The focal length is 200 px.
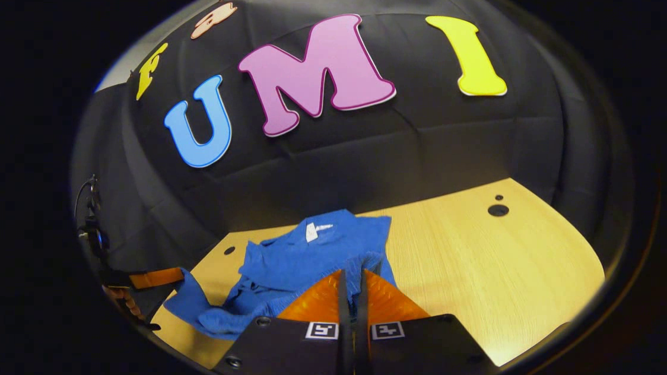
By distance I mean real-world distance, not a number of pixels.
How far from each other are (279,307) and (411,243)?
0.29m

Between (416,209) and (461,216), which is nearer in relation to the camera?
(461,216)

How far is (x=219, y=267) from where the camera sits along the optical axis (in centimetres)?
48.4

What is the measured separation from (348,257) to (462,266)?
0.762ft

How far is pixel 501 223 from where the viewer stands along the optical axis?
280mm

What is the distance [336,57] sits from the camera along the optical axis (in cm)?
34.3

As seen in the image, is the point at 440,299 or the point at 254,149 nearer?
the point at 440,299

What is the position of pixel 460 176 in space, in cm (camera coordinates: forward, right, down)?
(44.2, 35.3, -3.7)

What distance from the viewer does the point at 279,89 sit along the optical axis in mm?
409

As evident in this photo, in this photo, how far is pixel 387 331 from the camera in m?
0.06

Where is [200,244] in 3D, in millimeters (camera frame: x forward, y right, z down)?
(737, -670, 311)

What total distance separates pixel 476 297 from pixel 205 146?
2.624 ft

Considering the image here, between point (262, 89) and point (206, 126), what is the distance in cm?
24.5

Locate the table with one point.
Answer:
[501,269]

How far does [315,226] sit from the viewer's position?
21.66 inches

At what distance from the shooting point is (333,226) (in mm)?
518

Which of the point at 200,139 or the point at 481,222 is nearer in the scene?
the point at 481,222

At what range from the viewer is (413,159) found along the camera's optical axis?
0.45 m

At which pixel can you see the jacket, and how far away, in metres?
(299, 258), 0.428 metres
